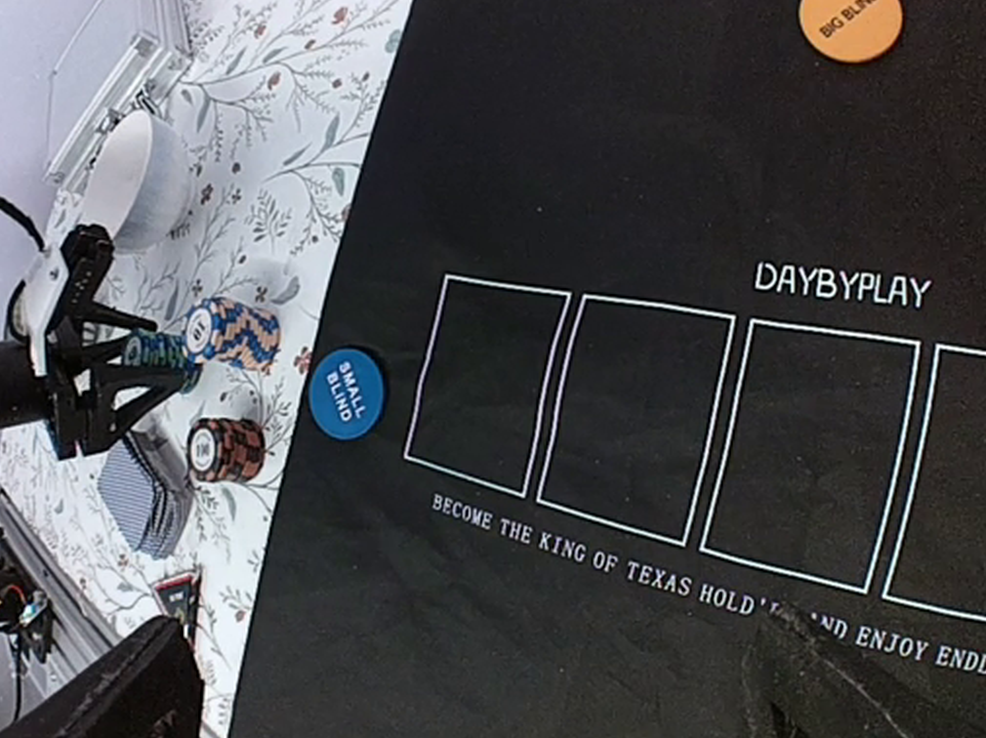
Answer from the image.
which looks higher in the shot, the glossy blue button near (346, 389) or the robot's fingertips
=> In the shot, the glossy blue button near (346, 389) appears higher than the robot's fingertips.
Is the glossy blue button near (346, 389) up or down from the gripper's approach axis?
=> In the end effector's frame, pointing straight at the glossy blue button near (346, 389) requires the gripper to move down.
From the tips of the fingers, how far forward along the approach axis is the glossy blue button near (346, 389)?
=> The approach-axis offset between the TCP and the glossy blue button near (346, 389) is 24.1 cm.
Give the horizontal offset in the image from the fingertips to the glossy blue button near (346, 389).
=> Measured left/right from the fingertips, the glossy blue button near (346, 389) sits 6.4 cm left.
